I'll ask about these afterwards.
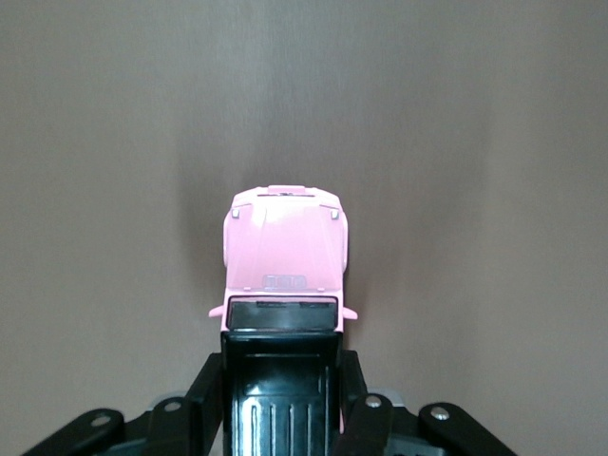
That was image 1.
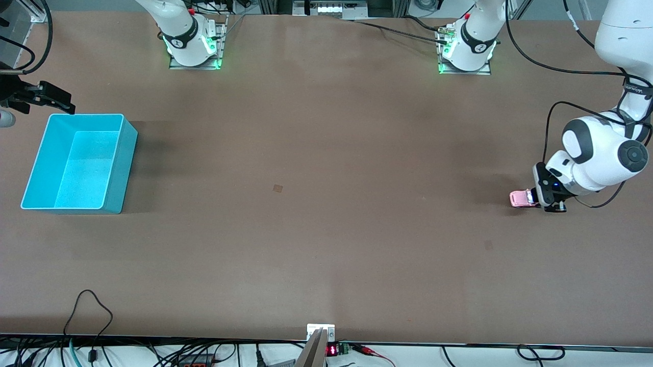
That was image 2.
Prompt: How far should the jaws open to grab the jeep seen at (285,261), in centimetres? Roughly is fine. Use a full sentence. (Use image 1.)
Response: The estimated width of the jeep seen at (285,261) is 5 centimeters.

